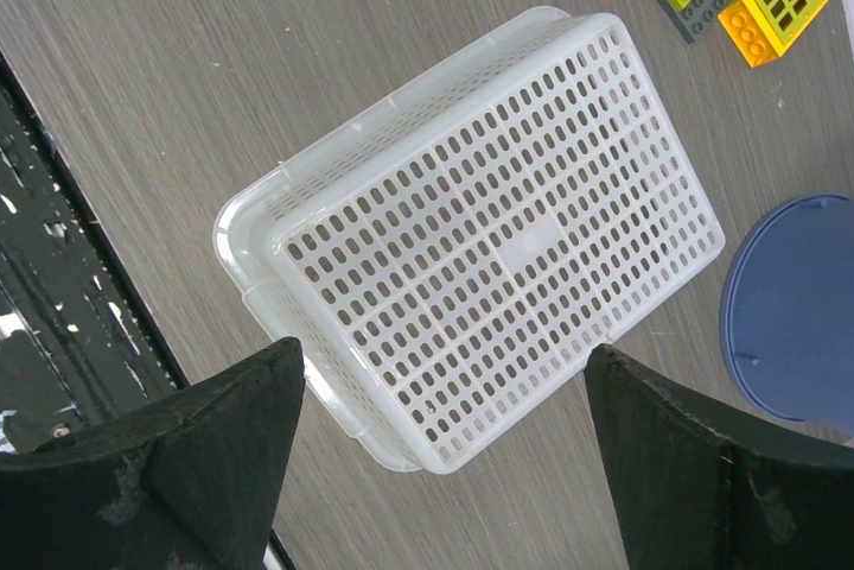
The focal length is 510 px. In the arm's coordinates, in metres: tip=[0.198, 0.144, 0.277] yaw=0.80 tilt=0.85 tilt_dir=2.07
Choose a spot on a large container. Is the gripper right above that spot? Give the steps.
Large container: pixel (842, 296)
Going straight down, the gripper lands at: (361, 302)
Offset right in the picture ≈ 0.391 m
Offset up in the picture ≈ -0.008 m
Picture right, in the arm's axes = (cos(yaw), sin(yaw)) = (cos(0.80), sin(0.80)) = (0.697, 0.717)
Picture up, in the arm's axes = (-sin(yaw), cos(yaw)) = (-0.717, 0.697)
Move = offset right × picture right + offset up × picture up = 0.391 × (0.697, 0.717) + (-0.008) × (-0.717, 0.697) = (0.278, 0.275) m
Target = tip + move = (0.198, 0.144) + (0.278, 0.275) = (0.476, 0.419) m
Length of the move = √(0.278² + 0.275²) = 0.391 m
Lined up (within 0.02 m)? 0.391 ≥ 0.02, so no
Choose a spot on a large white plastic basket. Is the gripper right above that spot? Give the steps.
Large white plastic basket: pixel (469, 238)
Going straight down, the gripper lands at: (361, 302)
Offset right in the picture ≈ 0.067 m
Offset up in the picture ≈ 0.039 m
Picture right, in the arm's axes = (cos(yaw), sin(yaw)) = (cos(0.80), sin(0.80)) = (0.697, 0.717)
Picture up, in the arm's axes = (-sin(yaw), cos(yaw)) = (-0.717, 0.697)
Move = offset right × picture right + offset up × picture up = 0.067 × (0.697, 0.717) + 0.039 × (-0.717, 0.697) = (0.019, 0.075) m
Target = tip + move = (0.198, 0.144) + (0.019, 0.075) = (0.217, 0.219) m
Length of the move = √(0.019² + 0.075²) = 0.077 m
Lined up (within 0.02 m)? 0.077 ≥ 0.02, so no
